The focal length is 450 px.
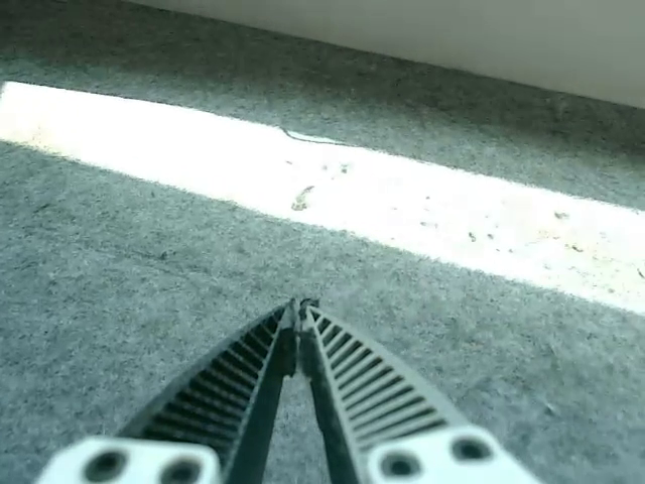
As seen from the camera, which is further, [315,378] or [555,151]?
[555,151]

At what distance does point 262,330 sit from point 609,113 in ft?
1.434

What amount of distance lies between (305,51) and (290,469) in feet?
1.204

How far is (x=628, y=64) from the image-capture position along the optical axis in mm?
406

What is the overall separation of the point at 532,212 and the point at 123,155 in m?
0.296

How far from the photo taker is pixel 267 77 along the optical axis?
0.404 metres

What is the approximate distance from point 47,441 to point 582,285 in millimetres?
307

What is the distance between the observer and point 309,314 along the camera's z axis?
0.414ft

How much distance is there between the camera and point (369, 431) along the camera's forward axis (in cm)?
8.2

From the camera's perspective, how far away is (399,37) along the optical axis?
1.427 ft

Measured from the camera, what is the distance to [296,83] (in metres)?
0.402

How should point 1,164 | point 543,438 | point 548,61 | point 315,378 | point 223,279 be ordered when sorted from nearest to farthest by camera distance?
point 315,378
point 543,438
point 223,279
point 1,164
point 548,61

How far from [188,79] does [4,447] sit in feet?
0.986

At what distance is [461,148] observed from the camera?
367mm

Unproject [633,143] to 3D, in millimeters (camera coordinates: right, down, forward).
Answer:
(269, -85, 393)

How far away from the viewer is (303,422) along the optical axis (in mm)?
219

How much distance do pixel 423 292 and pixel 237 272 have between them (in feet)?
0.370

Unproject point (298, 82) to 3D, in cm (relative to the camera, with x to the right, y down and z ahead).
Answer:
(-2.1, -14.2, 40.4)

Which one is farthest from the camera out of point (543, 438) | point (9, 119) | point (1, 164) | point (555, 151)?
point (555, 151)

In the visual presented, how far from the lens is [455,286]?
0.279 m

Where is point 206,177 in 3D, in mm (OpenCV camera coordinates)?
(-81, -45, 318)

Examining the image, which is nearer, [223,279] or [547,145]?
[223,279]
